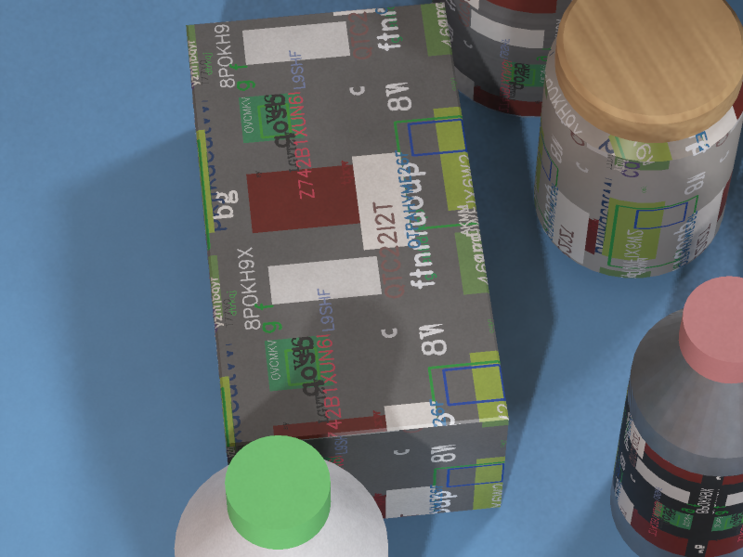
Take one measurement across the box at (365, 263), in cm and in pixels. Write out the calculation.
Real size ≈ 9.0 cm
Opposite edges: (210, 279), (482, 252)
Size in the image = sqrt((482 - 210)^2 + (279 - 252)^2) = 273 px
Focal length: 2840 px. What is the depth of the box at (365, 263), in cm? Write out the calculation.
Depth = focal length * real size / size in the image = 2840 * 9.0 / 273 = 93.6 cm
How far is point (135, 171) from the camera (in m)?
1.027
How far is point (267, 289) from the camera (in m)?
0.927
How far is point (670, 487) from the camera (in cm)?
89.7
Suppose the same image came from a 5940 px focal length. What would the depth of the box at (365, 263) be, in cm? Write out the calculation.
Depth = focal length * real size / size in the image = 5940 * 9.0 / 273 = 195.8 cm
